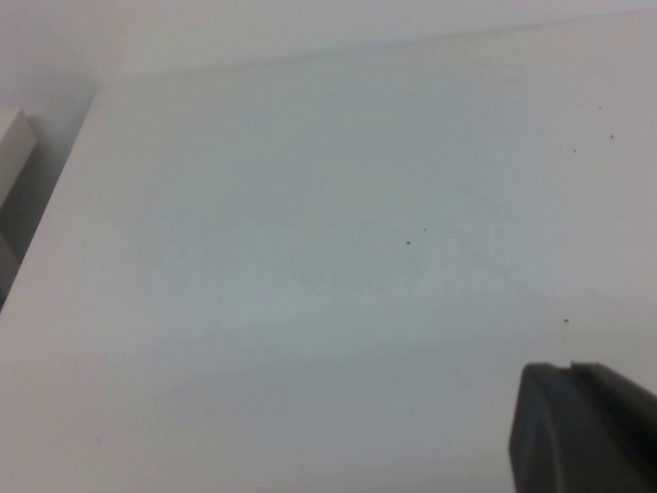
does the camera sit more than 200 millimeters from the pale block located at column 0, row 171 Yes
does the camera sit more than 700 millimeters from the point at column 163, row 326 No
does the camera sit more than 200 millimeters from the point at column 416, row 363 Yes
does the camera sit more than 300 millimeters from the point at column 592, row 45 Yes
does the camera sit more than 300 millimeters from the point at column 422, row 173 Yes
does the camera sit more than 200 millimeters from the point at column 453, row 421 Yes
